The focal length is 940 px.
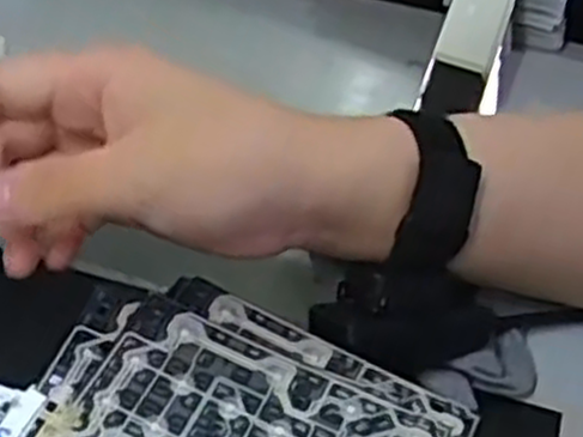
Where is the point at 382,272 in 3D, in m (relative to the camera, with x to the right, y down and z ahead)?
(0.035, 0.021, 0.364)

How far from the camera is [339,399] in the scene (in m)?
0.34

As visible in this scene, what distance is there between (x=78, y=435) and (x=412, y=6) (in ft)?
1.30

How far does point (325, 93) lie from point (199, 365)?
29.0cm

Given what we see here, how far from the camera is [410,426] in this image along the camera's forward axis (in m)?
0.33

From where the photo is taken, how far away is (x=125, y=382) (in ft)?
1.08

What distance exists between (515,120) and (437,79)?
0.372 ft

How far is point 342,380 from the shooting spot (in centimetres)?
34.3

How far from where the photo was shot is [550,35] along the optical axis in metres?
0.58

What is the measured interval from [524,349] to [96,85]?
214mm

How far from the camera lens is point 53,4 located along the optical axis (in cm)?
60.0

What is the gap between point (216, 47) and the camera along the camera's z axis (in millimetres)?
592

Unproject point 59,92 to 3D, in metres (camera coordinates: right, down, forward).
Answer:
(-0.083, -0.045, 0.332)

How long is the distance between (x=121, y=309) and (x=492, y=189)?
0.15 metres

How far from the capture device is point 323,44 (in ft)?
1.90

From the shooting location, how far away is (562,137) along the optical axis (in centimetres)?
38.2

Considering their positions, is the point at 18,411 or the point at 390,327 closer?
the point at 18,411

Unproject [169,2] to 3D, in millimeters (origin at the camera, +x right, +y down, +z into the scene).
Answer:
(-78, -138, 599)

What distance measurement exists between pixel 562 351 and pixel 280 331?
0.457ft
